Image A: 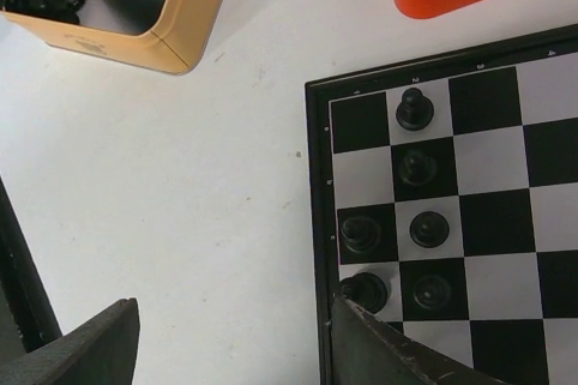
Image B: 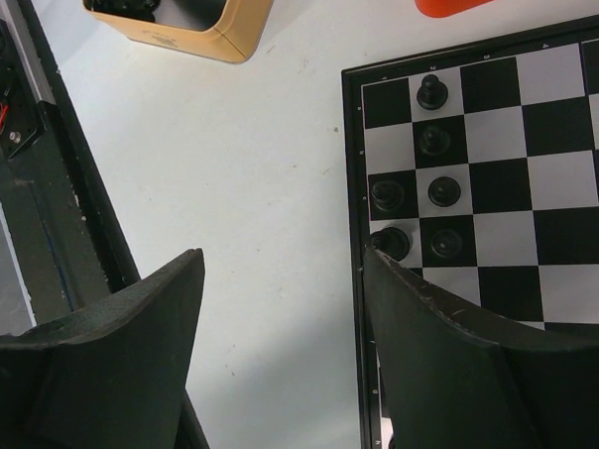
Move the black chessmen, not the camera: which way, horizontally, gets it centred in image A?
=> left
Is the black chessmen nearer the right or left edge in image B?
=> right
